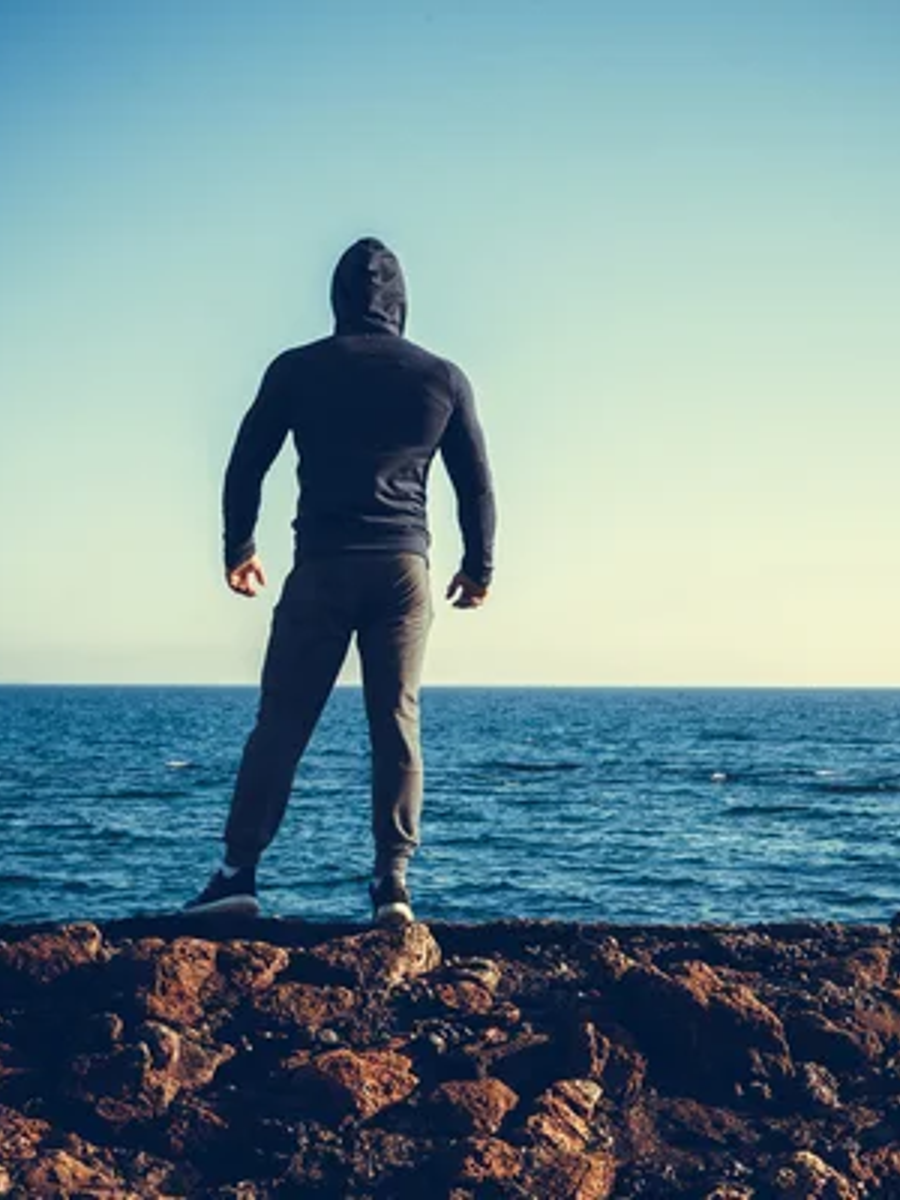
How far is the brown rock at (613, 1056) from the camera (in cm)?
407.8
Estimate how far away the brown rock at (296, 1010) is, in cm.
431.2
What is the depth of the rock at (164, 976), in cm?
430.3
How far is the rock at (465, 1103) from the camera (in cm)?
383.4
